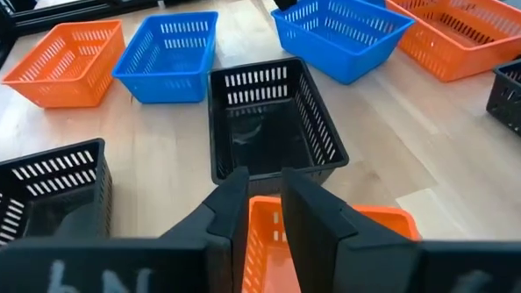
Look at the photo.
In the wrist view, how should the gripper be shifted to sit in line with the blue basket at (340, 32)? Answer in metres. 0.146 meters right, 0.051 meters up
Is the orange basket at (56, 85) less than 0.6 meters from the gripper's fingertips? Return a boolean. true
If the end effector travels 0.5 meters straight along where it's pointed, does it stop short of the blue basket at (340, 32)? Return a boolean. false
